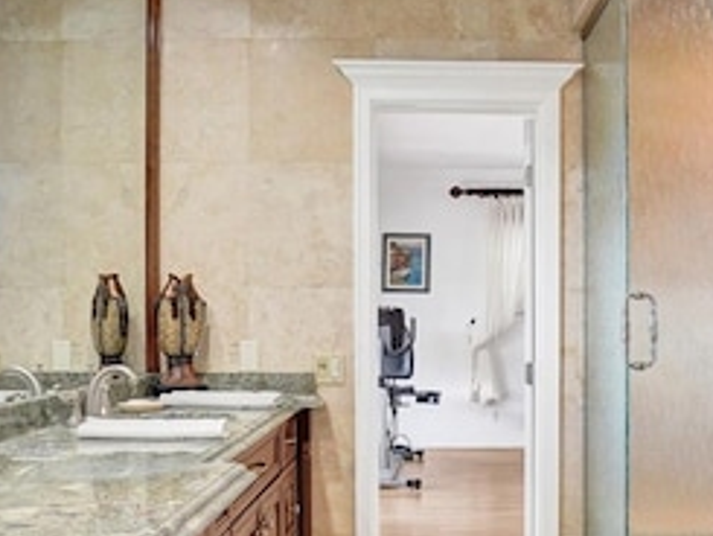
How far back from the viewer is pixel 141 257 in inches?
124

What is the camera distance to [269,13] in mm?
3235

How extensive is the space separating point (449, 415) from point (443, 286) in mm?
1140

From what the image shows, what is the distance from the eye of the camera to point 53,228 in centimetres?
264

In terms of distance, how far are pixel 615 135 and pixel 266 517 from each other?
1.63m

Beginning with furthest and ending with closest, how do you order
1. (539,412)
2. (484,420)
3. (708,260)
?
(484,420)
(539,412)
(708,260)

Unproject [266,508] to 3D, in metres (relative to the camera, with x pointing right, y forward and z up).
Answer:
(-0.26, 2.50, -0.73)

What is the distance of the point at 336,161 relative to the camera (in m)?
3.21

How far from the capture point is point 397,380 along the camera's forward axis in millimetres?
6861

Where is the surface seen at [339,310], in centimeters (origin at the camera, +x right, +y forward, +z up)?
(-5, 319, -17)

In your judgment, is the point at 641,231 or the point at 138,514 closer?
the point at 138,514

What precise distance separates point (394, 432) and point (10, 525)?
17.6 ft

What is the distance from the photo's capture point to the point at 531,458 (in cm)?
314

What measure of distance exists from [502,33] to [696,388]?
161 cm

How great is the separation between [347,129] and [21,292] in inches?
52.5

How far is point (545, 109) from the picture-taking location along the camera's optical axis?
314 centimetres

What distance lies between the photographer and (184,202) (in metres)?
3.25

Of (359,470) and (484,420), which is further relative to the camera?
(484,420)

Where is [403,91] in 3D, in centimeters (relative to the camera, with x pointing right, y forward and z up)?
(20, 318, 67)

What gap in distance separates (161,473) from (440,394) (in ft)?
18.5

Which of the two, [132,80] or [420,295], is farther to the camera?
[420,295]

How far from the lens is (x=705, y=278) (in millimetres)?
2191

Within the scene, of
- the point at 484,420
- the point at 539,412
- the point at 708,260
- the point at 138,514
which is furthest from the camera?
the point at 484,420
